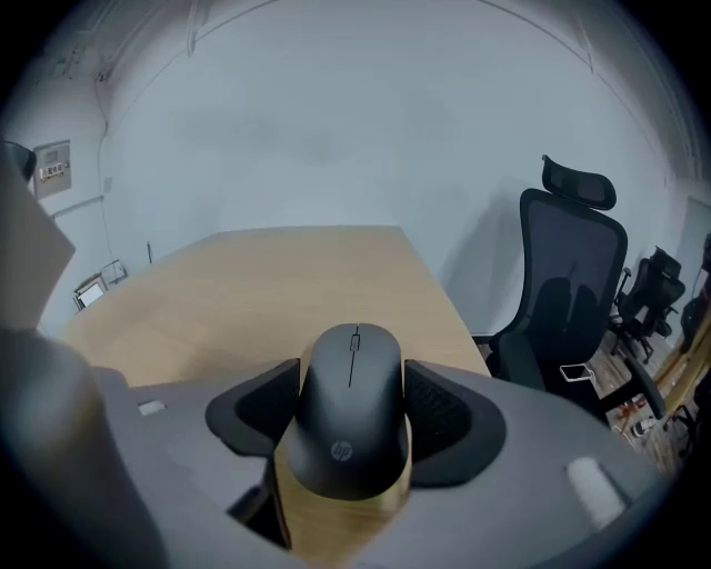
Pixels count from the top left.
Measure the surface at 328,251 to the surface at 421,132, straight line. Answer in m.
0.593 m
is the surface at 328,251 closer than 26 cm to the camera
no
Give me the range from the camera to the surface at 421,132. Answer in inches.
19.4 in
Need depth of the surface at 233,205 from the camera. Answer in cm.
69.3 cm
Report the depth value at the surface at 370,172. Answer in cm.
59.0 cm
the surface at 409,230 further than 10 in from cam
yes
